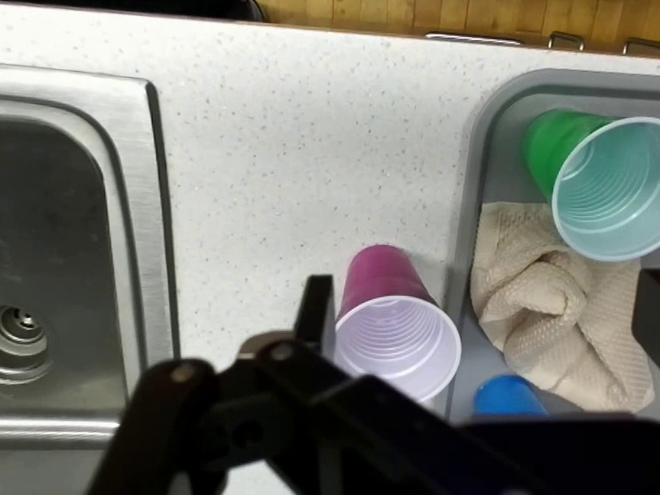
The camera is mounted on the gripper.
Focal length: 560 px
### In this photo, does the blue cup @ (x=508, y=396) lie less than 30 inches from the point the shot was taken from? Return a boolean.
true

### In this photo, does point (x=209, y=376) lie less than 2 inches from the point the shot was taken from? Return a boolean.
false

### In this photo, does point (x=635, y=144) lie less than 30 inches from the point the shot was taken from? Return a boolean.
true

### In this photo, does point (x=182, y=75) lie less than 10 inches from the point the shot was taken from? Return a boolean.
false

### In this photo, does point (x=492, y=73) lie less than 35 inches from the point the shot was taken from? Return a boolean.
true

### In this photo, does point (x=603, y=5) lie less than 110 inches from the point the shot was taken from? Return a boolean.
true

